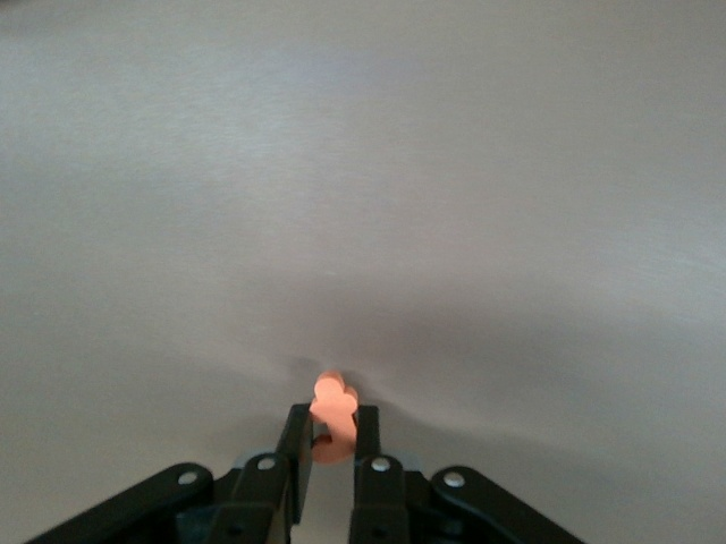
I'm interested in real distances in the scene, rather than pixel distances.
I'd like to know the distance between the spot at pixel x=361, y=470 and the spot at pixel x=432, y=458.

Roughly 6.6 cm.

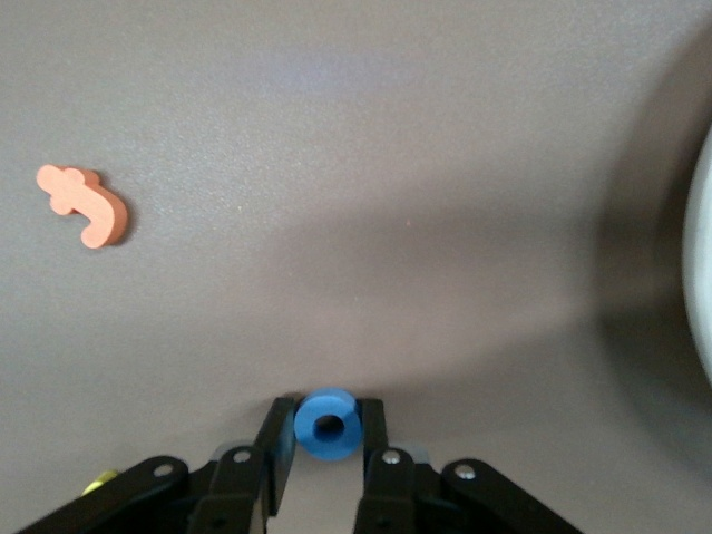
I'd like to know the distance between the spot at pixel x=511, y=62 and the spot at pixel x=212, y=283.

Roughly 12.5 cm.

